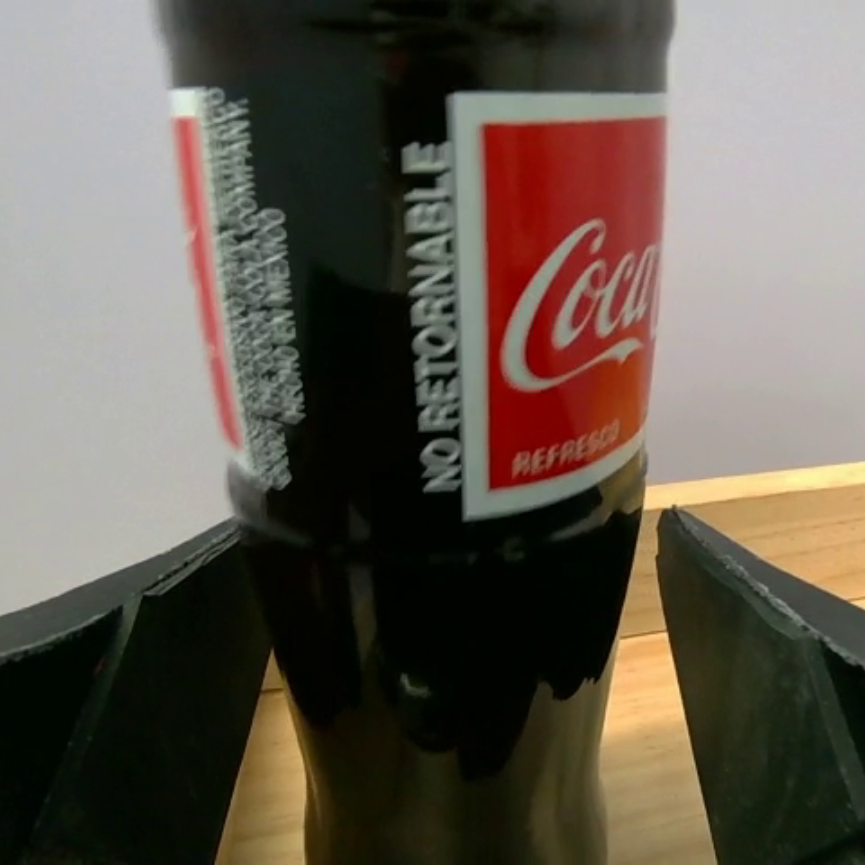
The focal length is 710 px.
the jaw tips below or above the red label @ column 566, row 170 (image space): below
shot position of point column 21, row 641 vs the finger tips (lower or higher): lower
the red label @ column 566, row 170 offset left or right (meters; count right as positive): 0.013
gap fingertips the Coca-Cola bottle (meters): 0.094
